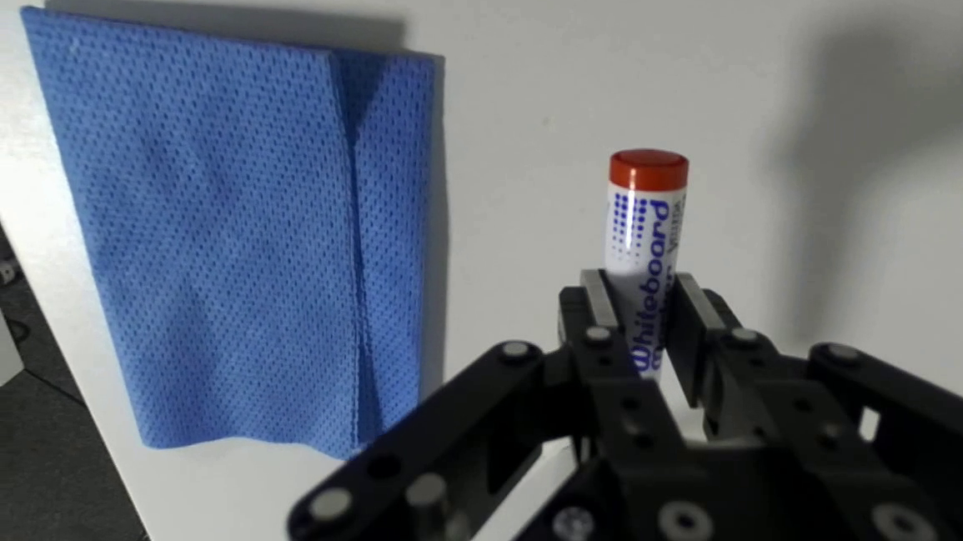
* **width of the blue cloth in scene (m):** 0.130
